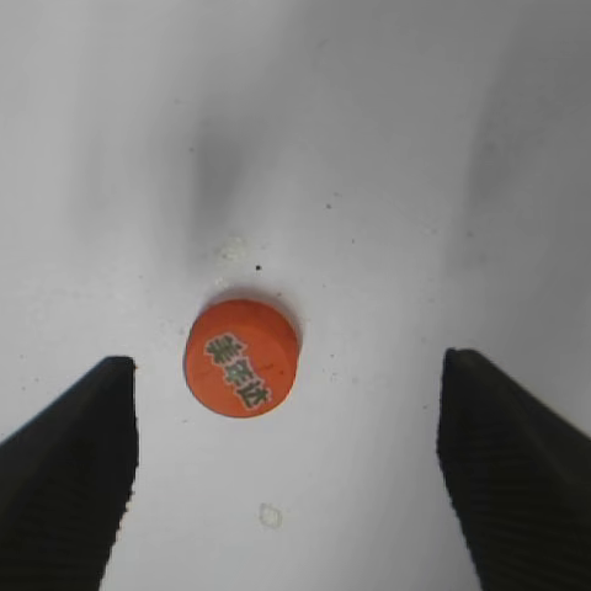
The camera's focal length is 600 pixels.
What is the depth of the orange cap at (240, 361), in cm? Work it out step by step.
Real size ≈ 2.9 cm
Endpoints: (234, 417), (248, 301)
Size in the image = √((248 - 234)² + (417 - 301)²) = 117 px
Distance = focal length · real size / size in the image = 600 · 2.9 / 117 = 14.9 cm
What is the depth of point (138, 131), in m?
0.133
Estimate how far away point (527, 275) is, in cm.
14.1
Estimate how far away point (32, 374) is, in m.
0.160
